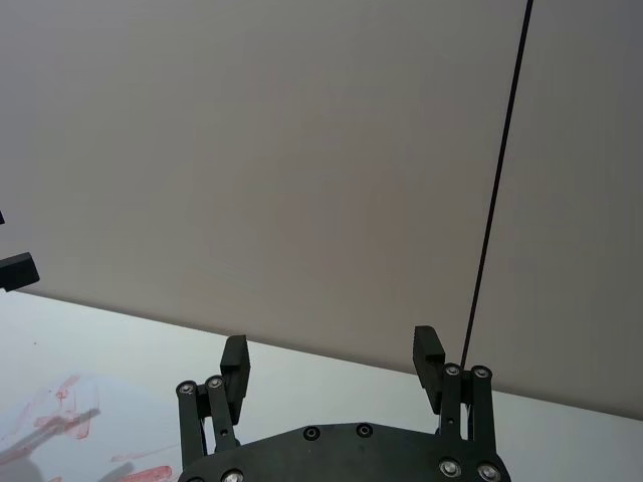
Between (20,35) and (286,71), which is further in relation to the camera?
(20,35)

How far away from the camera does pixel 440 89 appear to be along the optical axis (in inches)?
13.19

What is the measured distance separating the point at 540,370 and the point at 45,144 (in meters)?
0.626

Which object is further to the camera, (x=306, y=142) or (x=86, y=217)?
(x=86, y=217)

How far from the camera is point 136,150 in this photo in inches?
17.68

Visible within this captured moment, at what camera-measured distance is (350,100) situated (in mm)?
361

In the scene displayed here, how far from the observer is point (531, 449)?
14.35 inches

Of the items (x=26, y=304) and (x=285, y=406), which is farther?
(x=26, y=304)

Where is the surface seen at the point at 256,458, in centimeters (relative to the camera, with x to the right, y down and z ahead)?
(-1.6, 5.4, 9.8)

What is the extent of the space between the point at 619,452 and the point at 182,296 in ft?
1.631

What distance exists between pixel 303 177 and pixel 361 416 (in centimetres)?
25.0

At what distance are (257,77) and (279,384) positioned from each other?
0.321 m

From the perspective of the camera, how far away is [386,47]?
1.097 ft

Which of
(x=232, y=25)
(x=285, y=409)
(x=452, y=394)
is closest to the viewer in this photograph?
(x=452, y=394)

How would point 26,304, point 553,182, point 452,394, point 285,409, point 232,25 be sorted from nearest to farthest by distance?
1. point 452,394
2. point 553,182
3. point 232,25
4. point 285,409
5. point 26,304

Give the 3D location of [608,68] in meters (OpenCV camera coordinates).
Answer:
(0.217, -0.130, 0.295)

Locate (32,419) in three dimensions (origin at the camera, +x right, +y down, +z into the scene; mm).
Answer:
(-279, 173, 381)

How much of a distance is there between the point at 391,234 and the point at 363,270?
5.3cm

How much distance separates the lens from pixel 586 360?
0.390m

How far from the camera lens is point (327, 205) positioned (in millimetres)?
408

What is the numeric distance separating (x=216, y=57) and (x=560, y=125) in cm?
31.3

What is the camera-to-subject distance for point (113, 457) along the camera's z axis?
13.63 inches

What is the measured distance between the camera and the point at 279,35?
1.167ft
